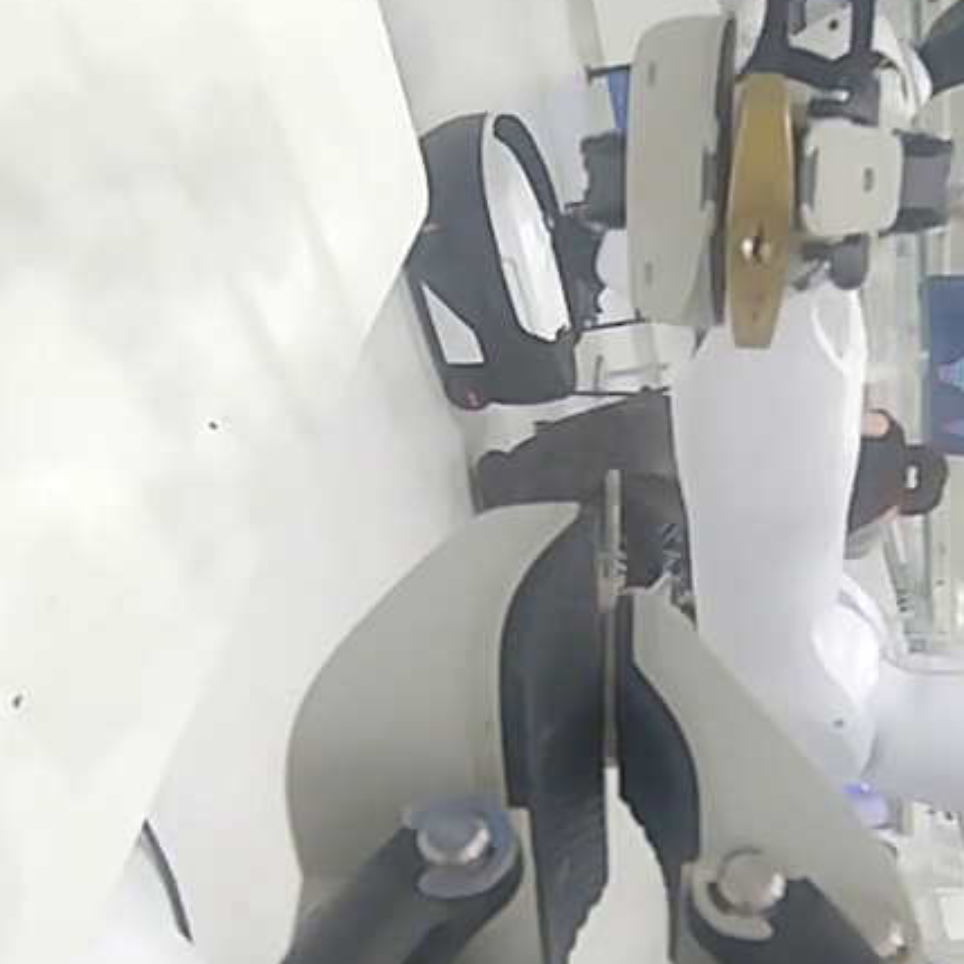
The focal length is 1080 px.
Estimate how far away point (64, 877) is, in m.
0.279
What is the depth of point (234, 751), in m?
1.655
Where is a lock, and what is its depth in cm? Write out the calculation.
Position in the image: (758, 223)
Opposite edges: (757, 79), (762, 345)
Span in pixels = sqrt((762 - 757)^2 + (345 - 79)^2) = 266 px
Actual span: about 5.0 cm
Depth = focal length * actual span / span in pixels = 1080 * 5.0 / 266 = 20.3 cm
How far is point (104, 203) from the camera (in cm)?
33.3
